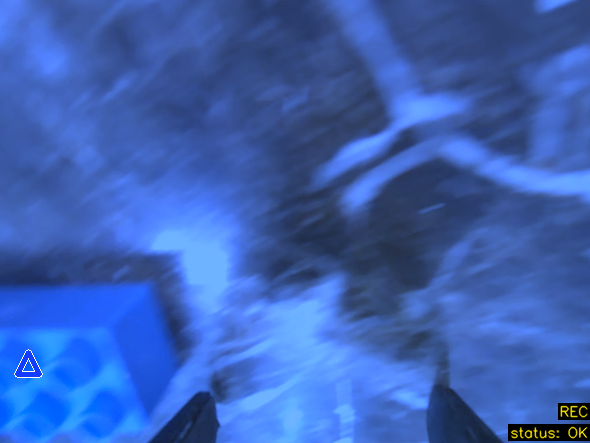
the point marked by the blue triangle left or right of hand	left
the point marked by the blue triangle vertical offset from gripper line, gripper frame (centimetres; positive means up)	3.1
